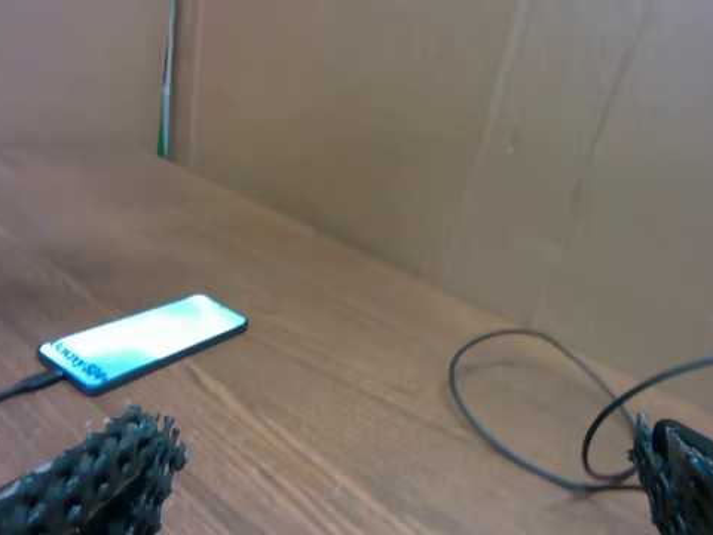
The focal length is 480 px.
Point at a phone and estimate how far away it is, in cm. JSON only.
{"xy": [116, 351], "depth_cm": 39.4}
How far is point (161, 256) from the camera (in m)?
0.589
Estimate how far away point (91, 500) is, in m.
0.070
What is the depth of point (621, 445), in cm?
45.9
